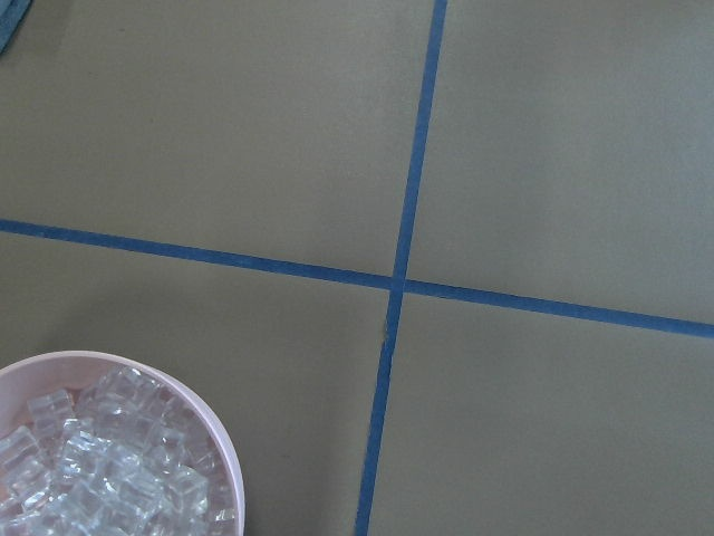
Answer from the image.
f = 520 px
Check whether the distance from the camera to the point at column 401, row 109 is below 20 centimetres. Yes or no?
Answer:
No.
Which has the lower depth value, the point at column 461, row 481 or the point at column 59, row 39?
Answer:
The point at column 461, row 481.
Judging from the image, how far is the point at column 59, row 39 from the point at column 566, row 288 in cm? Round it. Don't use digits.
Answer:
Forty-seven centimetres.
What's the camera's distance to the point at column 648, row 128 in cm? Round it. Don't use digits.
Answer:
Forty centimetres.
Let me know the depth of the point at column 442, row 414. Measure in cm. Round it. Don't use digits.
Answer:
Thirty-eight centimetres.
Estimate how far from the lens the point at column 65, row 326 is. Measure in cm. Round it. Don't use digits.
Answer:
Forty-one centimetres.
